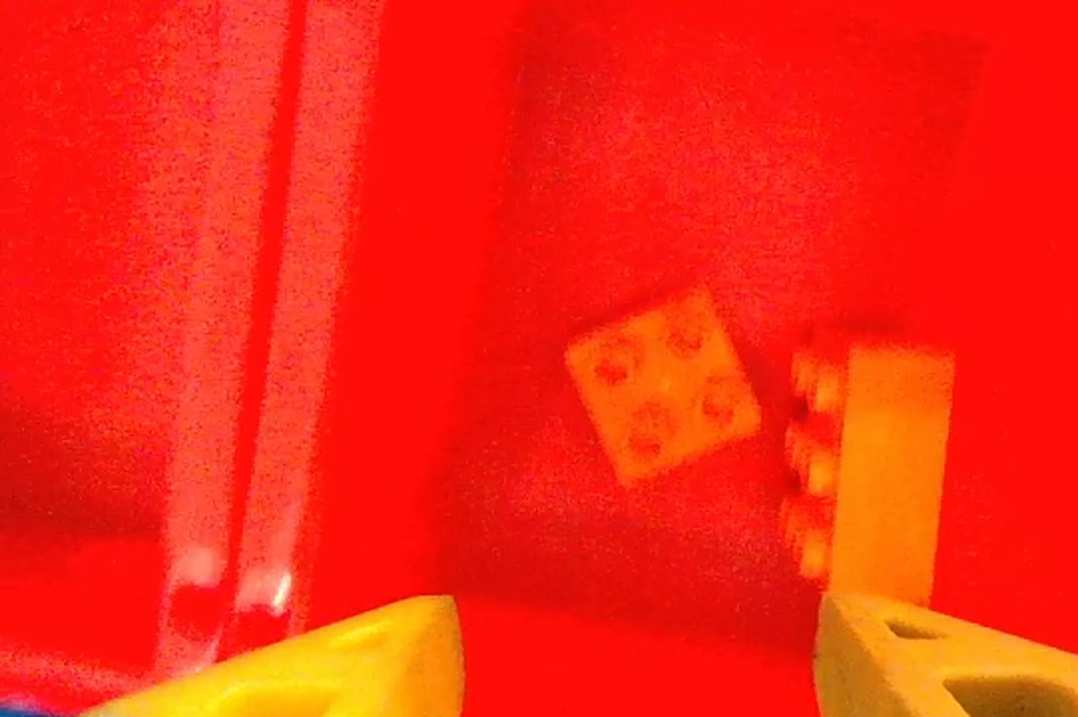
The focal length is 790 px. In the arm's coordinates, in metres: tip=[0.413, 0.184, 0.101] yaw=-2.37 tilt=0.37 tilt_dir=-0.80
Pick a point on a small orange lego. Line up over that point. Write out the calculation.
Small orange lego: at (666, 395)
Spot straight below the gripper: (635, 473)
Offset right in the picture ~ 0.007 m
Offset up in the picture ~ 0.017 m
Picture right, in the arm's axes = (cos(yaw), sin(yaw)) = (cos(-2.37), sin(-2.37)) = (-0.717, -0.697)
Picture up, in the arm's axes = (-sin(yaw), cos(yaw)) = (0.697, -0.717)
Move = offset right * picture right + offset up * picture up = 0.007 * (-0.717, -0.697) + 0.017 * (0.697, -0.717) = (0.007, -0.017) m
Target = tip + move = (0.413, 0.184) + (0.007, -0.017) = (0.420, 0.167) m
Distance to move = sqrt(0.007**2 + (-0.017)**2) = 0.018 m
Lined up before the move (within 0.02 m)? 0.018 < 0.02, so yes
